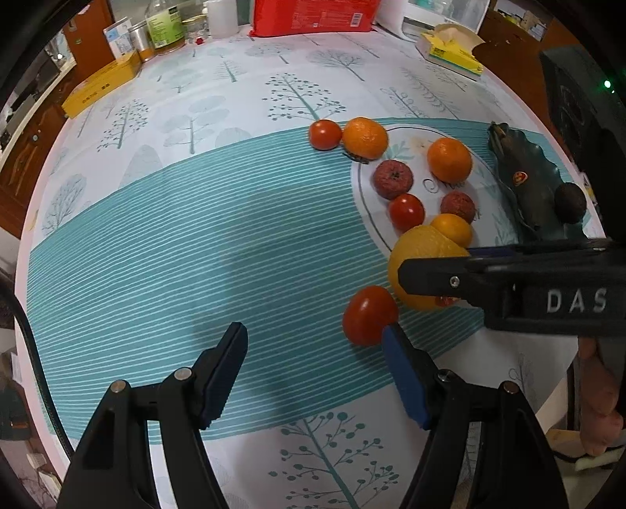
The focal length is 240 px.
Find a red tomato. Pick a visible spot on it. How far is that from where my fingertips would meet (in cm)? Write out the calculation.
Where the fingertips would meet: pixel (311, 328), depth ≈ 13.1 cm
Red tomato: pixel (370, 315), depth ≈ 12.7 cm
Forward = object depth - fingertip depth = 12.7 - 13.1 = -0.4 cm
Right of the fingertips ≈ 3.2 cm
Down from the fingertips ≈ -0.7 cm
Distance = √(forward² + right² + down²) = √((-0.4)² + 3.2² + (-0.7)²) = 3.3 cm
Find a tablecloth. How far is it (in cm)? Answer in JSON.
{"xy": [176, 243], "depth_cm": 15.9}
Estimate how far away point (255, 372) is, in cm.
13.6
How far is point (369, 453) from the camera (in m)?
0.122
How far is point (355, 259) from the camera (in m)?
0.164
